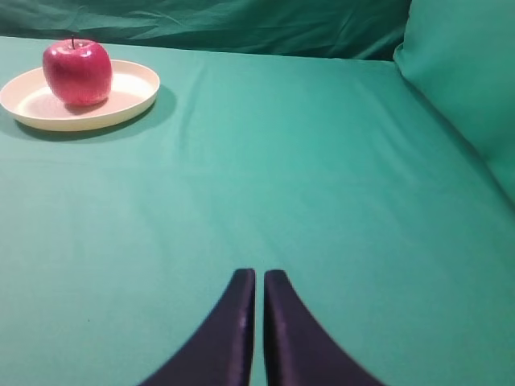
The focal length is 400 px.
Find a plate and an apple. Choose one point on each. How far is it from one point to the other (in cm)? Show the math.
Plate: pixel (27, 98), depth ~ 50.2 cm
Apple: pixel (77, 70), depth ~ 45.5 cm
Difference in the image plane ~ 8.6 cm
Depth difference = 50.2 - 45.5 = 4.7 cm
Total distance = sqrt(difference in the image plane**2 + depth difference**2) = sqrt(8.6**2 + 4.7**2) = 9.8 cm
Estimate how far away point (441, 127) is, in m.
0.487
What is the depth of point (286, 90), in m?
0.561
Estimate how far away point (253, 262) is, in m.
0.306
